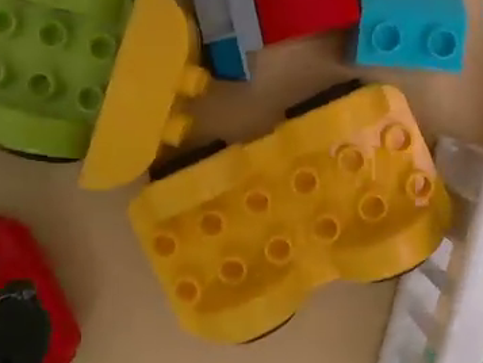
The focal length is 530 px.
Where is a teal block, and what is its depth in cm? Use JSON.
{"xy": [413, 19], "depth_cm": 15.9}
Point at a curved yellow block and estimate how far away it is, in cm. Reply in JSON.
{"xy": [157, 73], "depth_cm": 15.5}
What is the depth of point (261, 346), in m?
0.193
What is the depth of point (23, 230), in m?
0.180
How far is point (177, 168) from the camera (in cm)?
16.5
